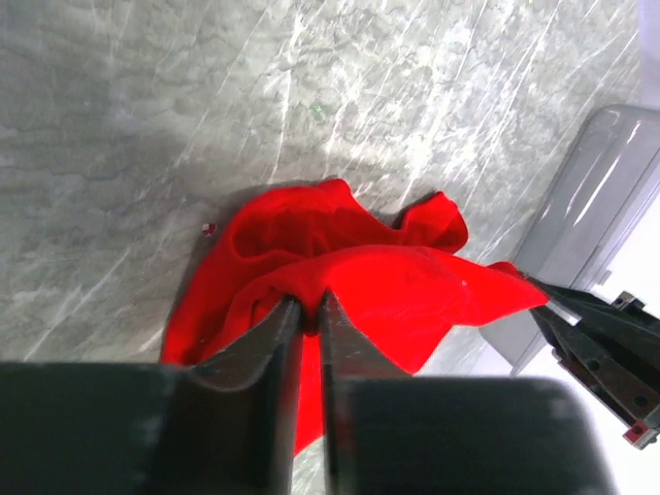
[INFO] gripper approach offset of the red cloth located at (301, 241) (millimeters): 50
[INFO] gripper lateral delta to the red cloth (millimeters; positive means left): 8
